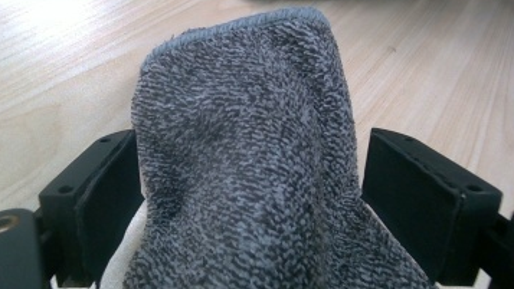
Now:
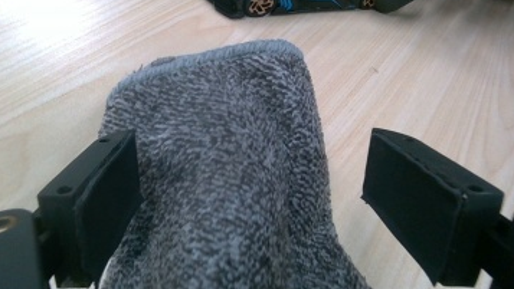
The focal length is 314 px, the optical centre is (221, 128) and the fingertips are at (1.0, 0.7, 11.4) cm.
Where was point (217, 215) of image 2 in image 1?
[260, 166]
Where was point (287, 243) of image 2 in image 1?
[322, 199]
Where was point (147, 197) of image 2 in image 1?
[183, 159]
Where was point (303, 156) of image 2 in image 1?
[333, 119]
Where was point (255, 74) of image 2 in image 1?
[287, 40]
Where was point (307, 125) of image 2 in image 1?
[338, 89]
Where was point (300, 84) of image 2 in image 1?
[330, 49]
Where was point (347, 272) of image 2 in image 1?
[377, 231]
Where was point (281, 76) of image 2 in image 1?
[313, 42]
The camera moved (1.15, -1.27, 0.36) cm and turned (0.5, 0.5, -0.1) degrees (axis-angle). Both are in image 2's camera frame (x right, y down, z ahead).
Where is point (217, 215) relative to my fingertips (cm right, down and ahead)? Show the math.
Match in image 1: (260, 166)
Lens distortion: small
Without the rotation = (260, 166) rotated by (-0.5, -0.5, 0.1) degrees = (257, 169)
Shift in y = 169 - 215 = -46 px
Pixels from centre = 169 - 128 = 41 px
Depth = (focal length * move down - pixels from centre * move ahead) / shift = (314 * (-1.27) - 41 * 0.36) / (-46) = (-398.78 - 14.76) / (-46) = -413.54 / (-46) = 9.0 cm
Right of the camera = (x - centre x) * depth / focal length = (217 - 221) * 9.0 / 314 = -0.1 cm
Down from the camera = (y - centre y) * depth / focal length = (215 - 128) * 9.0 / 314 = 2.5 cm
Offset = (right, down, depth) - fingertips = (-0.1, 2.5, 9.0) - (1.0, 0.7, 11.4) = (-1.1, 1.8, -2.4) cm
Would closing now pinch that exact spot? maybe
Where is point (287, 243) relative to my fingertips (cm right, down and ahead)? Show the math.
Match in image 1: (322, 199)
Lens distortion: small
Without the rotation = (322, 199) rotated by (-0.5, -0.5, 0.1) degrees = (319, 202)
Shift in y = 202 - 243 = -41 px
Pixels from centre = 202 - 128 = 74 px
Depth = (focal length * move down - pixels from centre * move ahead) / shift = (314 * (-1.27) - 74 * 0.36) / (-41) = (-398.78 - 26.64) / (-41) = -425.42 / (-41) = 10.4 cm
Right of the camera = (x - centre x) * depth / focal length = (287 - 221) * 10.4 / 314 = 2.2 cm
Down from the camera = (y - centre y) * depth / focal length = (243 - 128) * 10.4 / 314 = 3.8 cm
Offset = (right, down, depth) - fingertips = (2.2, 3.8, 10.4) - (1.0, 0.7, 11.4) = (1.2, 3.1, -1.0) cm
Would closing now pinch that exact spot? no
